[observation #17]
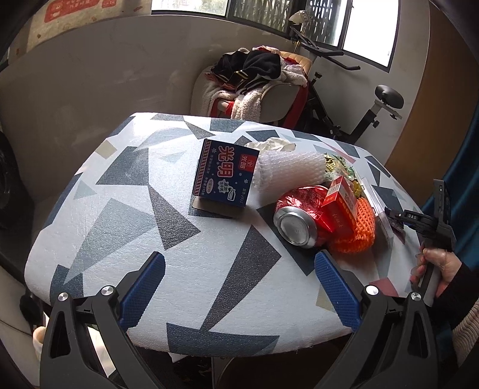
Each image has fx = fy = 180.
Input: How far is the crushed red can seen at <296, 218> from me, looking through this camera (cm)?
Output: 21.7
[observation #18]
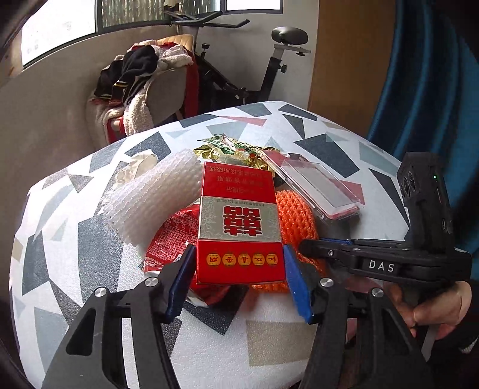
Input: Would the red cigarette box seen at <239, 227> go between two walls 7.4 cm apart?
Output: yes
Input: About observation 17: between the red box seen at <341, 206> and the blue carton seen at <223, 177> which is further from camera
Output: blue carton
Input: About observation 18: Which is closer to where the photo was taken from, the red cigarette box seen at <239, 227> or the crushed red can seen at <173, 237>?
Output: red cigarette box
